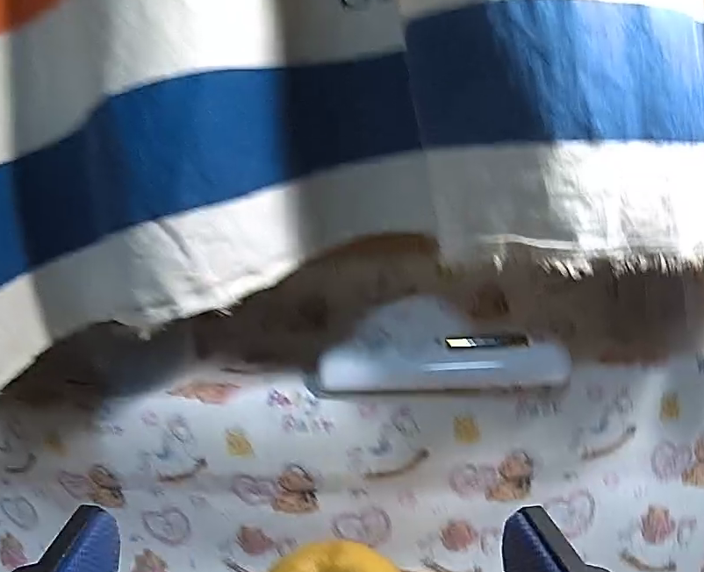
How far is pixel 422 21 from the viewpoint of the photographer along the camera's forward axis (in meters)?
0.225

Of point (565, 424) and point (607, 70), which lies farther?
point (565, 424)

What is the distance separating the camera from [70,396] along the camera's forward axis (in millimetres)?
324

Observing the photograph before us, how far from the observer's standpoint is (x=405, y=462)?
0.298 meters

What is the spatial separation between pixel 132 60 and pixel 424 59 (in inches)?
5.19

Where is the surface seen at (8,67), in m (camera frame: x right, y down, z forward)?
(-0.188, -0.132, 0.241)

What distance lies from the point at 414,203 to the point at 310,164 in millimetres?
68

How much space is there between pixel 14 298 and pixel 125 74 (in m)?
0.133

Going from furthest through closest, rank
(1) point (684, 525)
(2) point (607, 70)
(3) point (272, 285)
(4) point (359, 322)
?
(3) point (272, 285), (4) point (359, 322), (1) point (684, 525), (2) point (607, 70)

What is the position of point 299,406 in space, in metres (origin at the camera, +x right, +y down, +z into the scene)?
(-0.029, 0.068, 0.299)

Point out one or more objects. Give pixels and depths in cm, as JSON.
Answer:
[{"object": "striped curtain", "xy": [154, 121], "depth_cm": 22.3}, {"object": "bear-print tablecloth", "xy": [276, 463], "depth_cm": 30.2}]

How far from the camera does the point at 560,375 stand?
0.880 feet

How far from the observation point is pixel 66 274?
0.889 ft

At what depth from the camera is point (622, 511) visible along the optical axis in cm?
28.5

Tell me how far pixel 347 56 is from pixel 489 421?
22.9 cm

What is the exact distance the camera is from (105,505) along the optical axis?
0.322 m

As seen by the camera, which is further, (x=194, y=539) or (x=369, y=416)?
(x=194, y=539)

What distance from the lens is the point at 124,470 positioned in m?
0.310
